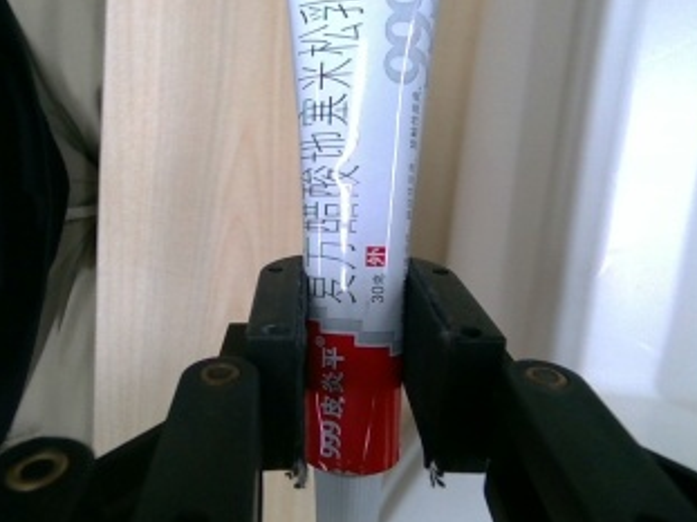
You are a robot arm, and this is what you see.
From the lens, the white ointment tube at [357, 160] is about 8.7 centimeters away.
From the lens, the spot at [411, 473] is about 25.9 centimeters away.
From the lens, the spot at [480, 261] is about 25.0 centimeters away.
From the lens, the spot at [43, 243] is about 28.8 centimeters away.
